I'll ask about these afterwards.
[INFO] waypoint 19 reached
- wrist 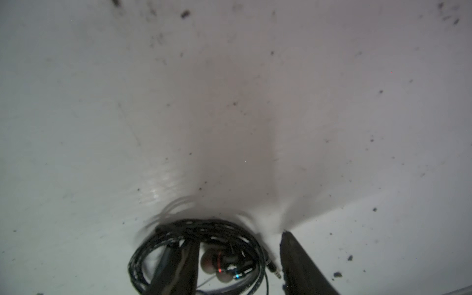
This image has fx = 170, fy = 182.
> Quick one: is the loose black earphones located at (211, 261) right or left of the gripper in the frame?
left
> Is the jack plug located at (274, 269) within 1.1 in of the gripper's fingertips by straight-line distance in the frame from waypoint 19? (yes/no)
No
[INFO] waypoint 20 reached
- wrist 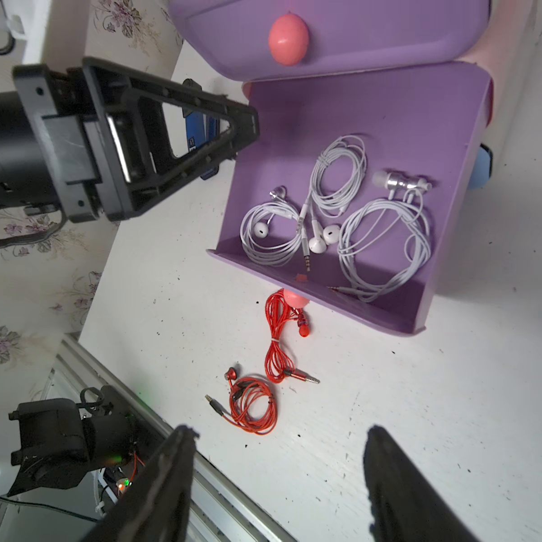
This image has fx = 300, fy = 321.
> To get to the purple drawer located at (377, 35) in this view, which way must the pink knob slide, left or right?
right
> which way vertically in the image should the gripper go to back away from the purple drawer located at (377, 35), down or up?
down
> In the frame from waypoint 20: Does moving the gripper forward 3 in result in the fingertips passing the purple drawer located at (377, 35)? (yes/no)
No
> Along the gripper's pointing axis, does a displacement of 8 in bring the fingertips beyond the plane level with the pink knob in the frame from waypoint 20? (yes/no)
Yes
